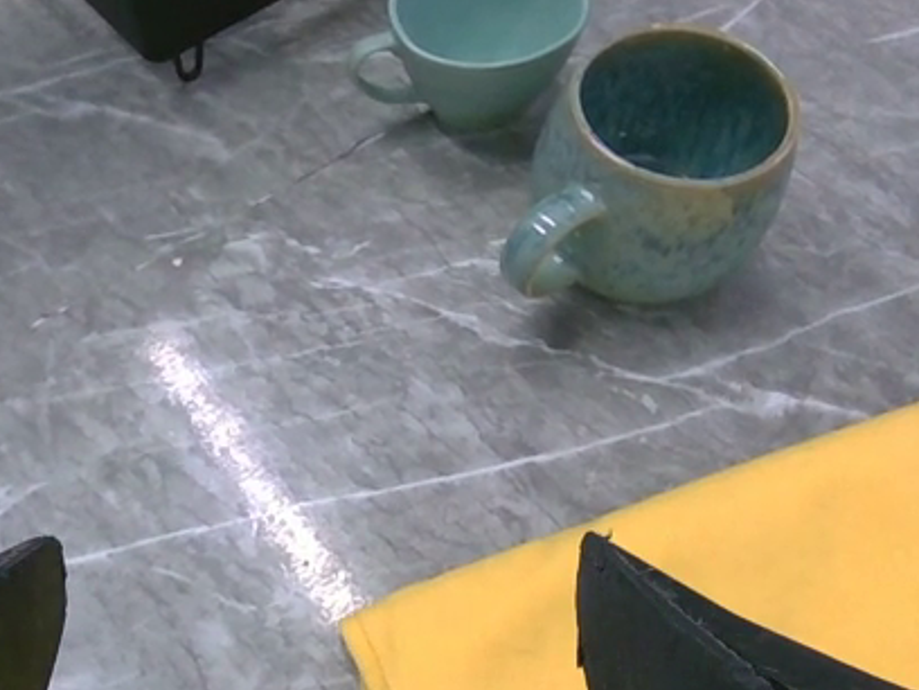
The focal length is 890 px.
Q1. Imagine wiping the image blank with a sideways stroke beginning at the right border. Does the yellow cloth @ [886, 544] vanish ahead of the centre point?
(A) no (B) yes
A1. (B) yes

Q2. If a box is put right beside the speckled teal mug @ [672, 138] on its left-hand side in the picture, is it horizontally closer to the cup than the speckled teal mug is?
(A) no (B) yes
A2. (B) yes

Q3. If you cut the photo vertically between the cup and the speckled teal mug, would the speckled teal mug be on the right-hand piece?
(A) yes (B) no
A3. (A) yes

